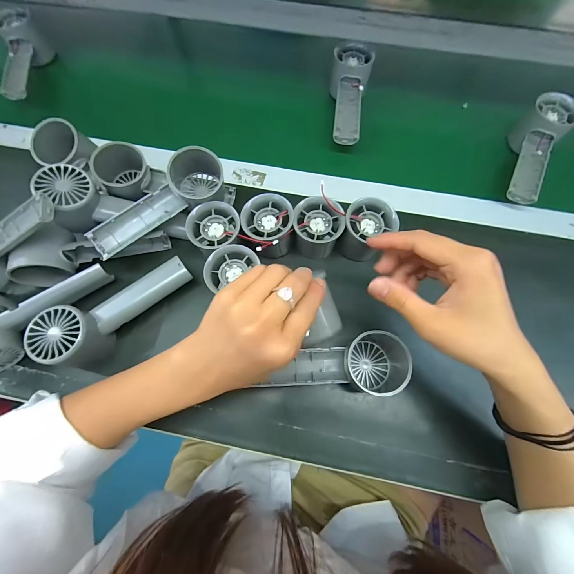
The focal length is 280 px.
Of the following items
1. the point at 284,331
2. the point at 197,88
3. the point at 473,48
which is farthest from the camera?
the point at 197,88

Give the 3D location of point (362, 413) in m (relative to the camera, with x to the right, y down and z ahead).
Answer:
(0.079, 0.131, 0.292)

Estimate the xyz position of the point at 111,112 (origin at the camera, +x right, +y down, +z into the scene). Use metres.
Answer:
(-0.372, -0.369, 0.596)

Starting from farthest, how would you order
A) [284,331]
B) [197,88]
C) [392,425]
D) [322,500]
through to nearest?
[197,88], [322,500], [392,425], [284,331]

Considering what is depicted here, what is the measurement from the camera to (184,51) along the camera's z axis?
0.663m

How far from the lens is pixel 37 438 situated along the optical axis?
20.6cm

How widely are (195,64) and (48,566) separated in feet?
2.915

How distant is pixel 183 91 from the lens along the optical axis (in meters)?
0.704

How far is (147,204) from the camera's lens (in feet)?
1.016

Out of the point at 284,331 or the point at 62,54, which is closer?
the point at 284,331

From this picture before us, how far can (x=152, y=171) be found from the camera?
13.33 inches

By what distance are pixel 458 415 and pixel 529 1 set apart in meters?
1.060

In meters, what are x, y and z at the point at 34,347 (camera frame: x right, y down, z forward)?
(-0.229, 0.055, 0.255)

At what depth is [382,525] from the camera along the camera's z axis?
1.193 feet

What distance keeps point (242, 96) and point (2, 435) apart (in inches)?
33.57

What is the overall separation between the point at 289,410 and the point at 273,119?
814 millimetres

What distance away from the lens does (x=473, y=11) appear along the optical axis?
0.799m

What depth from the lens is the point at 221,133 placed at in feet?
2.606

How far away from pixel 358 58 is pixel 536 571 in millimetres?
576

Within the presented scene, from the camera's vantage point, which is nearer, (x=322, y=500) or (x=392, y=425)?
(x=392, y=425)

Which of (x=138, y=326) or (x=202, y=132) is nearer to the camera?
(x=138, y=326)

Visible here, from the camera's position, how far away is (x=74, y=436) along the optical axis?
0.679 ft

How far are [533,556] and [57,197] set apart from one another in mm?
515
